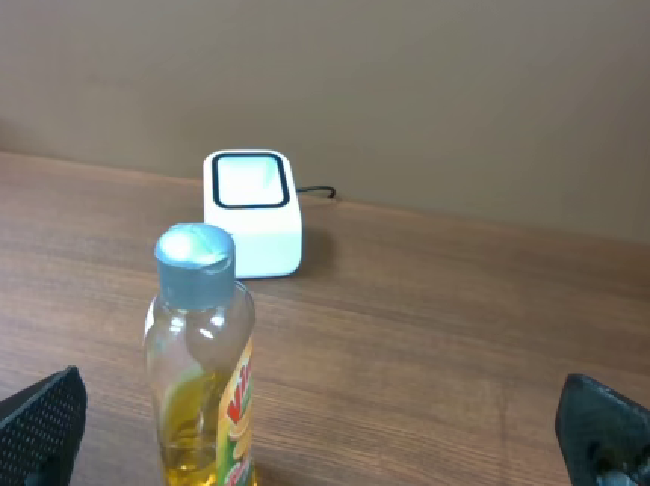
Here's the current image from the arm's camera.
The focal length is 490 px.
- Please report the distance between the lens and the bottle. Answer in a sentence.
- It's 19.5cm away.
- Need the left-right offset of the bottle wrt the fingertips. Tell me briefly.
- Roughly 4.9cm left.
